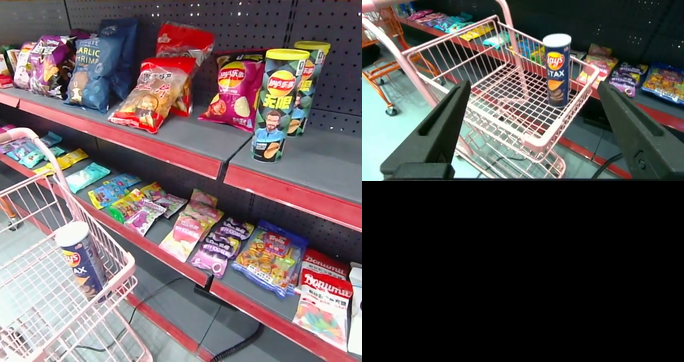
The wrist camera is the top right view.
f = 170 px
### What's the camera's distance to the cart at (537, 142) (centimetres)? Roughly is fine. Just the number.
29

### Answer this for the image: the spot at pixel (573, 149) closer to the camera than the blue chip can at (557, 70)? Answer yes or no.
no

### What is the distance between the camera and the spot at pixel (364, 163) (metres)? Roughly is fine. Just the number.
1.01

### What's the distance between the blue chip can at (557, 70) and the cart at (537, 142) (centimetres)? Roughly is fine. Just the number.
20

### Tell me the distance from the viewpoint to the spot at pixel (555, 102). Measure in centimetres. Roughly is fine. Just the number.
49

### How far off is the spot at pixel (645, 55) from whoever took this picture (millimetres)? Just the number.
774

